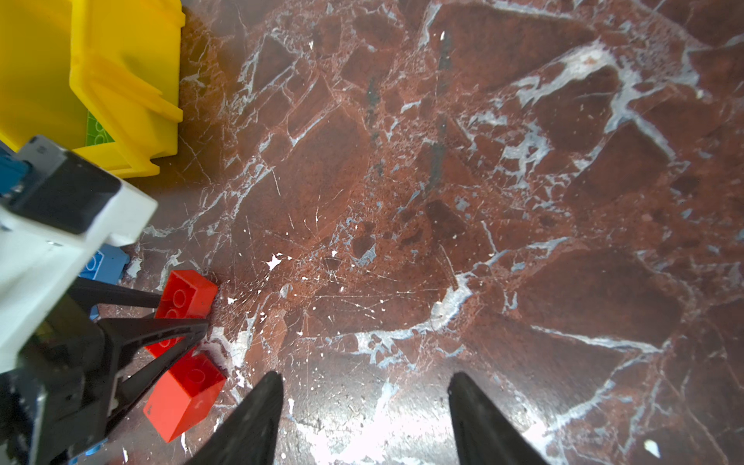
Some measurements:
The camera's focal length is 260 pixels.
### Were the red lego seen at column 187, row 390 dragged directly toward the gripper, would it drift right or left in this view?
right

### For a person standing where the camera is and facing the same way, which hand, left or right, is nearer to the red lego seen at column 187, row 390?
left

